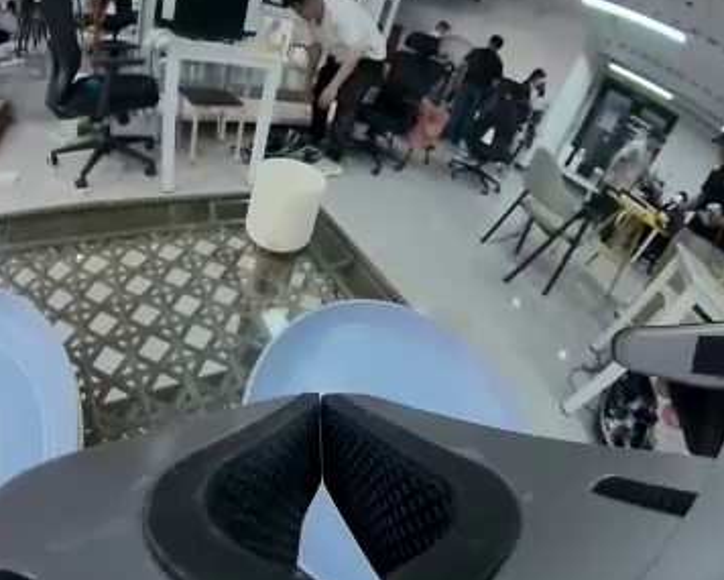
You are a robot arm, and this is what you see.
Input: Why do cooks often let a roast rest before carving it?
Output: Resting helps the meat hold on to its juices when it is sliced.
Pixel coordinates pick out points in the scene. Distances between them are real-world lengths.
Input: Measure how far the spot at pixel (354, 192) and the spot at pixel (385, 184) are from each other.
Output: 0.39m.
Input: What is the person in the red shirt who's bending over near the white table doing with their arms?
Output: The shirt is white, not red; their arms are reaching down.
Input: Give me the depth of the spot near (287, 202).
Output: 0.32m.
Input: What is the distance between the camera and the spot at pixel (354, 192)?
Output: 2.04m.
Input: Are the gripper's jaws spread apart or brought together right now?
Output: The gripper is closed, with its two fingertips meeting.
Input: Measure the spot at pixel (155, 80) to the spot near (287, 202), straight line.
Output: 1.65m.
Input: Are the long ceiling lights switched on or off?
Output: Switched on
